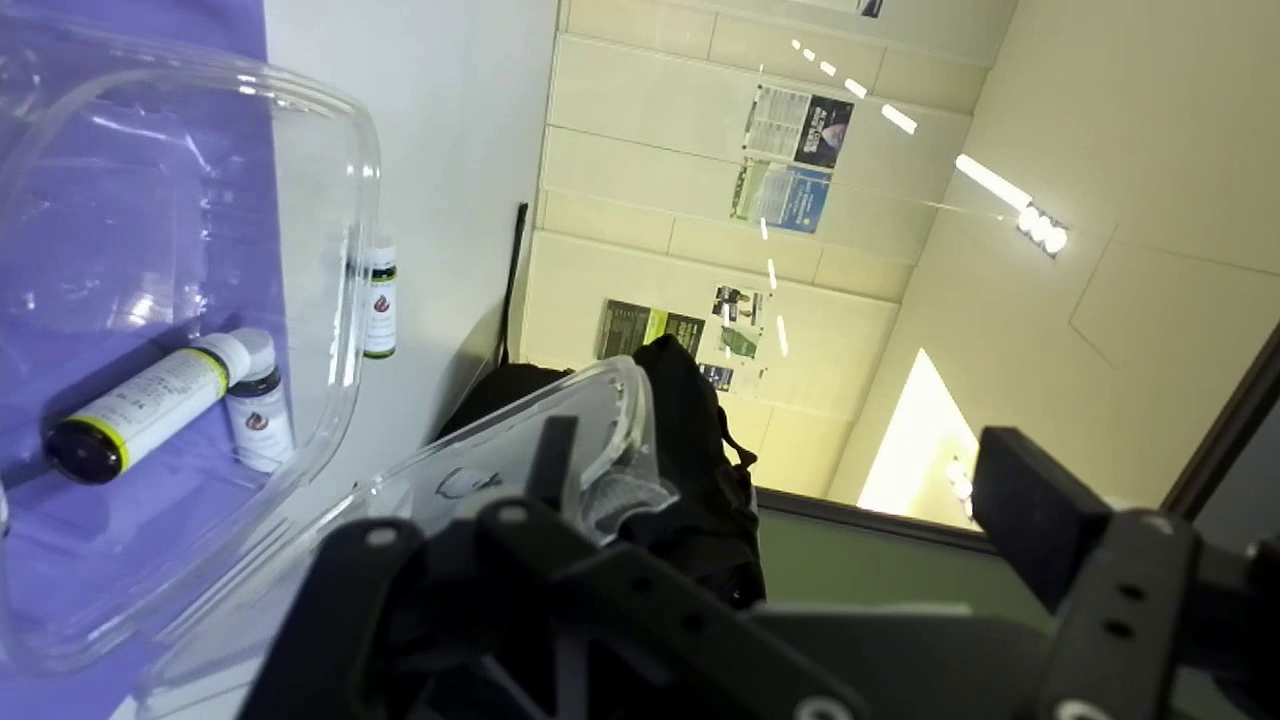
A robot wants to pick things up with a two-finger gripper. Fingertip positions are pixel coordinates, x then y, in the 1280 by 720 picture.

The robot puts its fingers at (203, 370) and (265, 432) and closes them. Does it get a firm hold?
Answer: No

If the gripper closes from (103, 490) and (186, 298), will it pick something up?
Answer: No

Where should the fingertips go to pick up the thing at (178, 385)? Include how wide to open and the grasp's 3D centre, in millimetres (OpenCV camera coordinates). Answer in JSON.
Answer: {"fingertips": [[207, 479], [264, 296]], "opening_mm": 86, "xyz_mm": [-186, 10, 335]}

